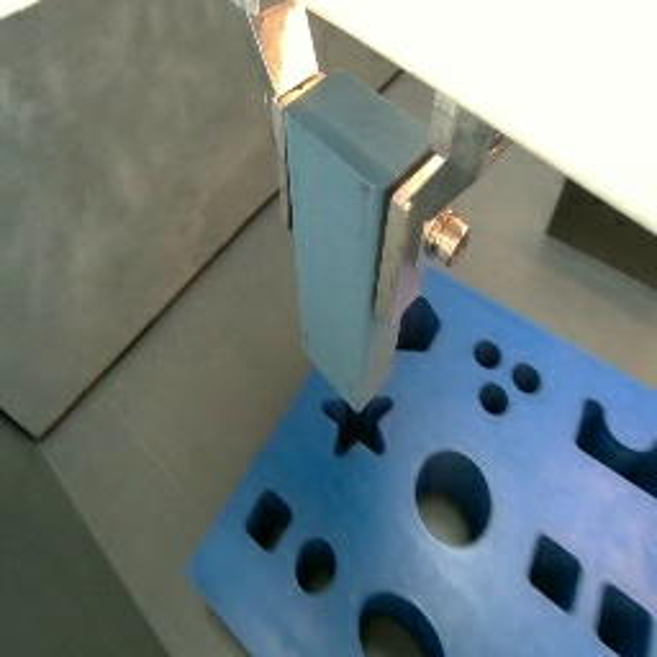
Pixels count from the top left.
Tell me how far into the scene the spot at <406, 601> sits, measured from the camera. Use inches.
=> About 8.2 inches.
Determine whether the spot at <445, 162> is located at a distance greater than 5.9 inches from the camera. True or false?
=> False.
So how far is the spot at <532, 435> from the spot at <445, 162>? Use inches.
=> About 7.5 inches.
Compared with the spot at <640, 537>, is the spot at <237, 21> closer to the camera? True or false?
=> False.
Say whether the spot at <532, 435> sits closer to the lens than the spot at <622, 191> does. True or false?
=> False.
